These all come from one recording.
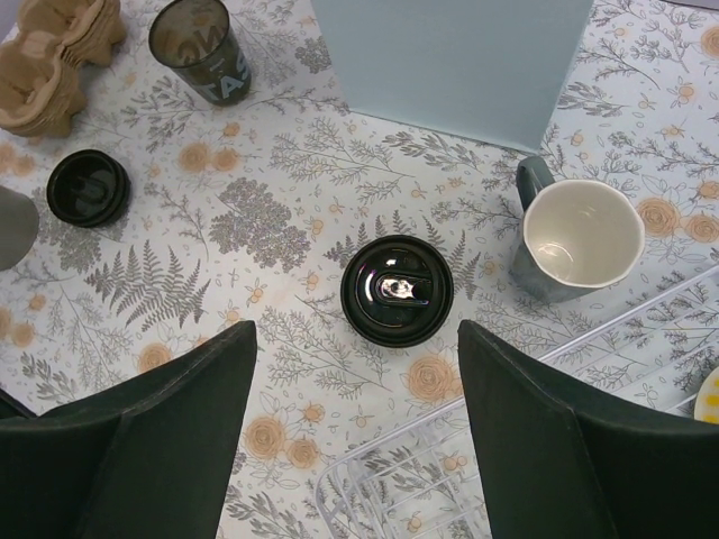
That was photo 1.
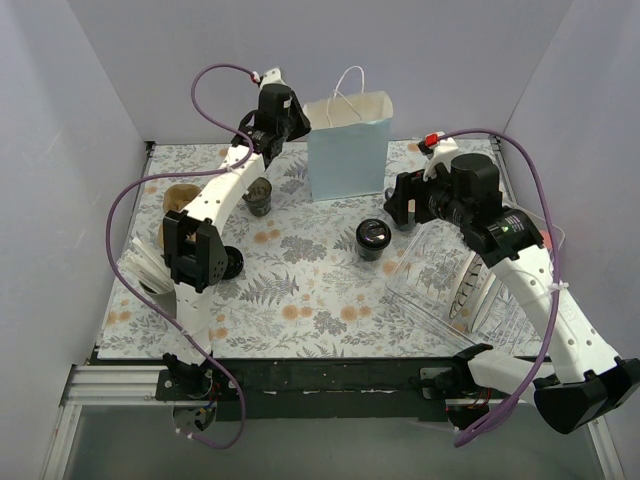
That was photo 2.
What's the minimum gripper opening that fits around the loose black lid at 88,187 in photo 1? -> 9.6 cm
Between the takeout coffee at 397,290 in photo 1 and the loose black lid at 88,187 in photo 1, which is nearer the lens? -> The takeout coffee is nearer the lens.
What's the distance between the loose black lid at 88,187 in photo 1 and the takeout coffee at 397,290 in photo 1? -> They're about 39.6 cm apart.
